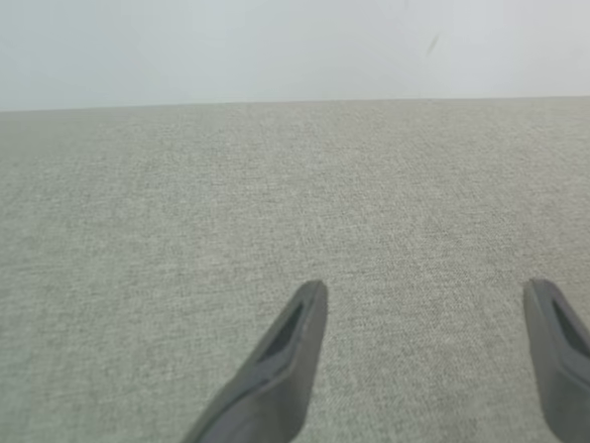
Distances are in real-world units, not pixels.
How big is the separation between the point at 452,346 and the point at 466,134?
6.84 inches

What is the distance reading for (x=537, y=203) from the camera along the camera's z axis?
21.1cm

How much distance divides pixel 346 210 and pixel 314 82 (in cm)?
32.3

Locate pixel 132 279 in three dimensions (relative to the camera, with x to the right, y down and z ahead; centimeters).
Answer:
(-5.3, 2.0, 18.0)

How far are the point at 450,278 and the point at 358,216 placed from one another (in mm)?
50

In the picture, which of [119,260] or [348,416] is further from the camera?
[119,260]

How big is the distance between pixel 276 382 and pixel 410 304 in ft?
0.298

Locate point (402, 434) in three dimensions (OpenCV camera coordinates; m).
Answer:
(0.028, 0.057, 0.123)

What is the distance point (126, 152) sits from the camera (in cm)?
26.4

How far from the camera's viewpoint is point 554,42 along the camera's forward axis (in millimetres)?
511

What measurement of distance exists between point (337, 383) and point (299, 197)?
0.328 ft

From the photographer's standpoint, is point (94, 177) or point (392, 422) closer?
point (392, 422)

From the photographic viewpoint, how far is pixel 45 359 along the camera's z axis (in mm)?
153

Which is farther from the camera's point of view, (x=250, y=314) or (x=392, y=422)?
(x=250, y=314)

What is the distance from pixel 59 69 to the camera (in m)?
0.474

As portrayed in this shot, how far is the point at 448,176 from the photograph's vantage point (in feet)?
0.768

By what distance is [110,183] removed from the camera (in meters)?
0.237

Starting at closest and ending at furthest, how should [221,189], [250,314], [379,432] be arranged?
[379,432], [250,314], [221,189]

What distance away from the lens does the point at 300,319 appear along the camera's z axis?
3.74 inches

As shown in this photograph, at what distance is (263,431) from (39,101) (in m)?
0.473

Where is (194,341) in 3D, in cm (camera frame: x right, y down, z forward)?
(-2.9, 3.6, 15.4)

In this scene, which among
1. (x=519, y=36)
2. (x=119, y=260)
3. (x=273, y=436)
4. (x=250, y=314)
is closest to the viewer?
(x=273, y=436)

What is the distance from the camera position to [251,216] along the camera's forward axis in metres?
0.208
